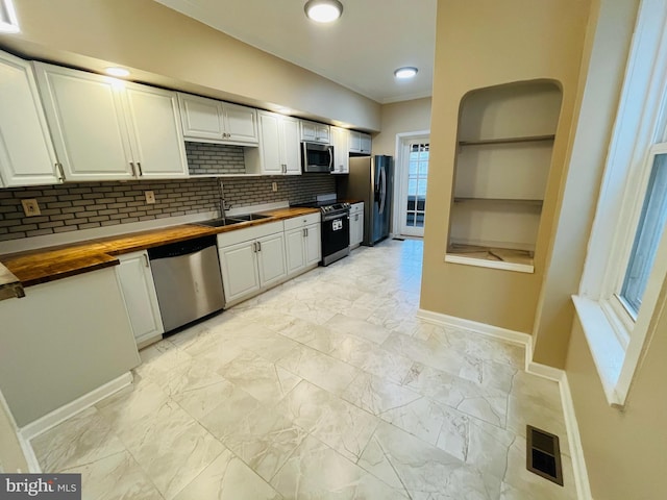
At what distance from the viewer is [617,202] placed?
1.46 meters

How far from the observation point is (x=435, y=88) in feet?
7.09

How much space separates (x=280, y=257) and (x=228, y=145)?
1.49 m

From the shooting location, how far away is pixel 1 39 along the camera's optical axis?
154 cm

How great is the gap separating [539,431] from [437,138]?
208cm

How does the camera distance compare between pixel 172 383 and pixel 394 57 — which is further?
pixel 394 57

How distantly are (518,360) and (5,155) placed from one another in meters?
3.71

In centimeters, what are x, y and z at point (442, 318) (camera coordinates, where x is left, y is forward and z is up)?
(-104, 260, -65)

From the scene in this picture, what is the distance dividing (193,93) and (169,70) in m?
0.43

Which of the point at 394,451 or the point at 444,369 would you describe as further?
the point at 444,369

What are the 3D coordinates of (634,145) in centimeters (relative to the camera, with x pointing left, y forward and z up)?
(-153, 139, 53)

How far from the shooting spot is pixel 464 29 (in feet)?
6.48

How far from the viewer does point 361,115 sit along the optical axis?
475 cm

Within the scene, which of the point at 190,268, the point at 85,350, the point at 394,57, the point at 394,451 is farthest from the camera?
the point at 394,57

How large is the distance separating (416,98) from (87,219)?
5.19 metres

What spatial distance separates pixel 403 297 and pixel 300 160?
2.36m

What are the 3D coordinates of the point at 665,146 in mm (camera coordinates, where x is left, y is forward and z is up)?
(-1480, 1212, 462)

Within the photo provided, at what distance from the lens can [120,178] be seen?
2.22 meters

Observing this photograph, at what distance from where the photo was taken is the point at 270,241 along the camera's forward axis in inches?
131

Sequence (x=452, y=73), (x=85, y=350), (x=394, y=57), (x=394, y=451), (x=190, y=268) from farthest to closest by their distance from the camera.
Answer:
(x=394, y=57), (x=190, y=268), (x=452, y=73), (x=85, y=350), (x=394, y=451)

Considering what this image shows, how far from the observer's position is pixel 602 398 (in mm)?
1177

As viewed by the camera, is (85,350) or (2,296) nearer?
(2,296)

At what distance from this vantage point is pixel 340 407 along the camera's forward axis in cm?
170
